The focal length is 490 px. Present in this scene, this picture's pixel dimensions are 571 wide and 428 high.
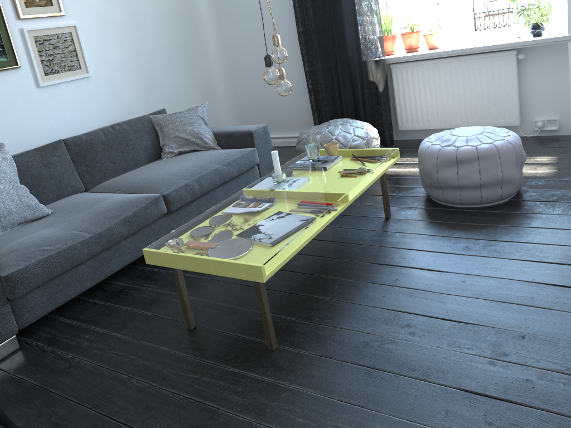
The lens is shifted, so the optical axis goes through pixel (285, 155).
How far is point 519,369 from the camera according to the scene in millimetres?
1554

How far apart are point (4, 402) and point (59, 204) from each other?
1295 mm

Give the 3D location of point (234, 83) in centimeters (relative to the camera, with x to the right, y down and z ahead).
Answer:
(-54, -76, 519)

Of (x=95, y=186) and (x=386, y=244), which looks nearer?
(x=386, y=244)

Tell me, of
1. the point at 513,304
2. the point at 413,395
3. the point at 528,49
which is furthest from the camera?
the point at 528,49

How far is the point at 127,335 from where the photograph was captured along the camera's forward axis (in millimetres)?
2142

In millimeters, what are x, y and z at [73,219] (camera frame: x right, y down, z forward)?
(-1138, 343, 2641)

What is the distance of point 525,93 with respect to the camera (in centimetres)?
386

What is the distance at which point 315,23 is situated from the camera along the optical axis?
432cm

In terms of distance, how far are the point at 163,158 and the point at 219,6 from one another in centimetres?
202

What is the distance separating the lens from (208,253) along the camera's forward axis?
1100 cm

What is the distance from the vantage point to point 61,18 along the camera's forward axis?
11.8 ft

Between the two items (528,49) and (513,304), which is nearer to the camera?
(513,304)

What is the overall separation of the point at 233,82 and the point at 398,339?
382 cm

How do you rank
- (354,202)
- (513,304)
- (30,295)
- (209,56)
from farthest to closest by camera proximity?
(209,56)
(354,202)
(30,295)
(513,304)

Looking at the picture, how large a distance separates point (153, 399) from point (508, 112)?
131 inches

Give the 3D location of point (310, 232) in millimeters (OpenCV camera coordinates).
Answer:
(101, 311, 1993)

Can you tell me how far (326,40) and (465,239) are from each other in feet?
7.94

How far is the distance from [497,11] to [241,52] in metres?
2.40

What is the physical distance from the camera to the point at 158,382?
5.92ft

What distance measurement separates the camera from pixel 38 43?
136 inches

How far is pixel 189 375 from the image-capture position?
1.81 meters

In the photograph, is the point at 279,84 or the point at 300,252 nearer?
the point at 279,84
